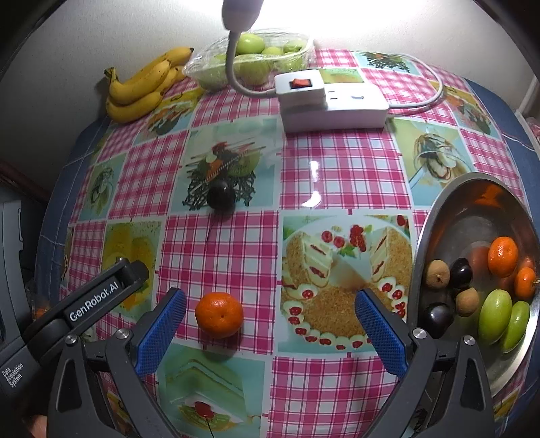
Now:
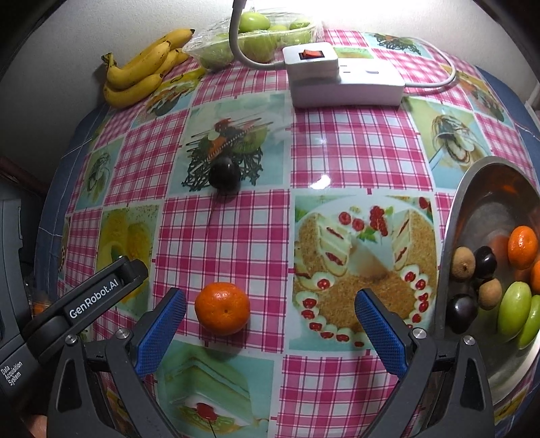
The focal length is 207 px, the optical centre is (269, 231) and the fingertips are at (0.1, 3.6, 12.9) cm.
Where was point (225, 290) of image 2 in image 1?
[221, 298]
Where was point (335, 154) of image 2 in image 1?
[320, 177]
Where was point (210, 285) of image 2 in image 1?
[209, 294]
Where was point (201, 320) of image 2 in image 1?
[201, 324]
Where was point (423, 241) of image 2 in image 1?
[399, 255]
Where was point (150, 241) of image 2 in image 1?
[153, 254]
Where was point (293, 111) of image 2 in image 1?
[284, 136]
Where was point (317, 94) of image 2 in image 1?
[305, 121]
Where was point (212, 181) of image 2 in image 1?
[210, 202]
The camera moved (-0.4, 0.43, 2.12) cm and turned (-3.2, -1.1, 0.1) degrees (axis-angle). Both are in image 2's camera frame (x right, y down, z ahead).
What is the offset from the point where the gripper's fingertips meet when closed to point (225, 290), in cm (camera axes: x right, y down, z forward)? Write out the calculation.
Same point in image 1: (221, 298)
Lens distortion: small
Corrected for the turn = (221, 298) rotated by (3.2, 1.1, -0.1) degrees = (226, 285)
Shift in y = 285 - 290 = -5 px, too small to triangulate
Estimated depth ≈ 12.2 cm
Right of the camera ≈ -2.7 cm
Down from the camera ≈ 3.6 cm
From the fingertips = (right, down, depth) - fingertips = (-2.7, 3.6, 12.2) - (0.1, 3.6, 12.9) = (-2.8, 0.0, -0.7) cm
If I closed now, would that point be between the fingertips? maybe
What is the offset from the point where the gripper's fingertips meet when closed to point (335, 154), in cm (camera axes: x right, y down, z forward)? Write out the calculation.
Same point in image 1: (320, 177)
Lens distortion: too large to triangulate
Estimated depth ≈ 15.4 cm
Right of the camera ≈ 5.4 cm
Down from the camera ≈ -6.3 cm
From the fingertips = (right, down, depth) - fingertips = (5.4, -6.3, 15.4) - (0.1, 3.6, 12.9) = (5.3, -9.9, 2.5) cm
If I closed now, would that point be between the fingertips? no
